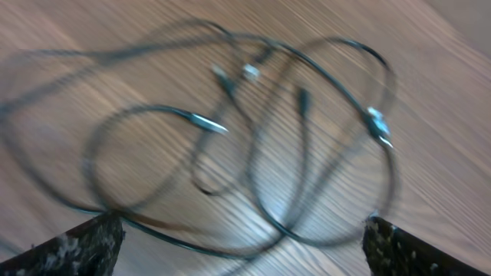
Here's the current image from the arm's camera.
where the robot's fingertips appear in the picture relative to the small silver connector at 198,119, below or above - below
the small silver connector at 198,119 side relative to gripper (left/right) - left
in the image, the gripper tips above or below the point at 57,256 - above
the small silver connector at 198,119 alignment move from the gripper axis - left by 0.048 metres, down by 0.022 metres
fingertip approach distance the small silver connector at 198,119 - 0.164 metres
